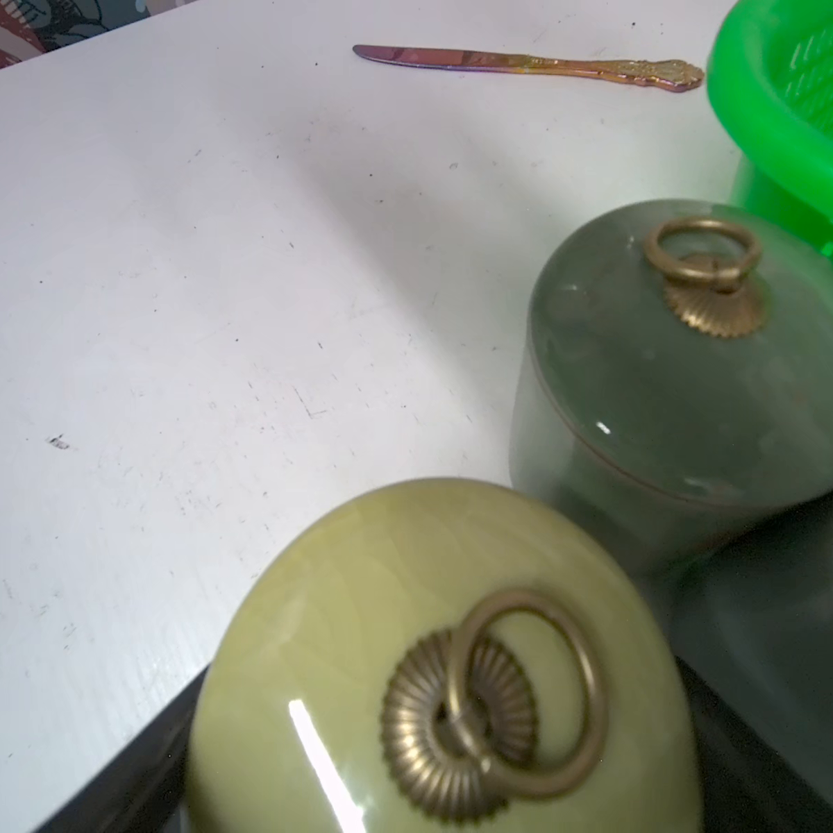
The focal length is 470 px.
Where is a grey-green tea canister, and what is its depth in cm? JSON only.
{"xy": [702, 397], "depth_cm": 9.3}
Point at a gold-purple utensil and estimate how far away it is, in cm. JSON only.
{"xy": [674, 76], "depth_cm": 29.3}
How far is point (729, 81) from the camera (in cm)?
13.2
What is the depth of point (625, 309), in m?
0.10
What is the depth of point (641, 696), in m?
0.07
